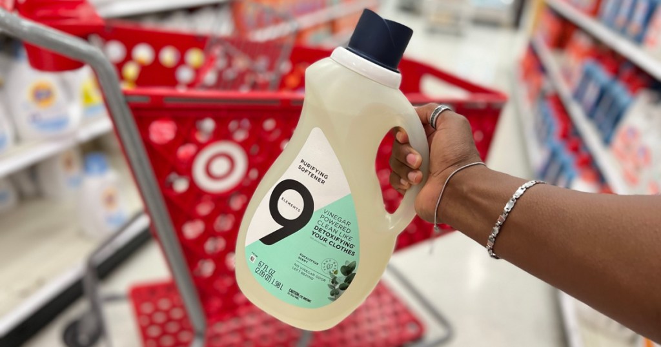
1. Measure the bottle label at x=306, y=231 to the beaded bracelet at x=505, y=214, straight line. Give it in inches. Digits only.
6.7
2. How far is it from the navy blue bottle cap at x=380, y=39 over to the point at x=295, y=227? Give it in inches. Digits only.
7.0
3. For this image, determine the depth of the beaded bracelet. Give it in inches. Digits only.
18.1
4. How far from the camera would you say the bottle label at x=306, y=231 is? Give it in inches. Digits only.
19.6
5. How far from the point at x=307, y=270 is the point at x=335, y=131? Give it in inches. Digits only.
5.0
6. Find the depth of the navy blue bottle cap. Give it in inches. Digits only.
18.2
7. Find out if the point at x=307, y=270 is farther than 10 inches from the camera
yes
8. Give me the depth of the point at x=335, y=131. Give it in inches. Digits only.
19.3
